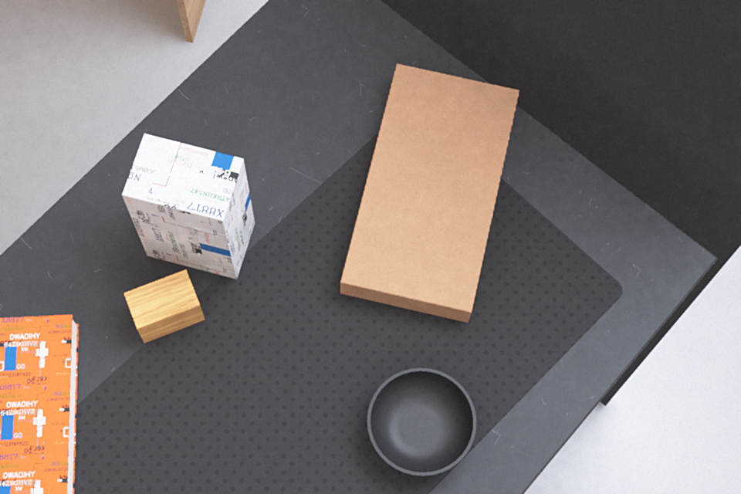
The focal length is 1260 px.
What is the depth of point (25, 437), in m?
1.174
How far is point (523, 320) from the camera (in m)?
1.256
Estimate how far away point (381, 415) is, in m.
1.207
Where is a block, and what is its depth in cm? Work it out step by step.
Location: (164, 306)
Edge pixels: (133, 318), (195, 294)
Span in the image = √((195 − 133)² + (318 − 294)²) = 66 px
True span ≈ 6.3 cm
Depth = focal length × true span / span in the image = 1260 × 6.3 / 66 = 120.3 cm
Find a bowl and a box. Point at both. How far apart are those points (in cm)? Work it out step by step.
Bowl: at (421, 421), depth ≈ 121.4 cm
Box: at (430, 194), depth ≈ 126.4 cm
Difference across the image ≈ 22.3 cm
Depth difference = 126.4 − 121.4 = 5.0 cm
Distance = √(difference across the image² + depth difference²) = √(22.3² + 5.0²) = 22.9 cm
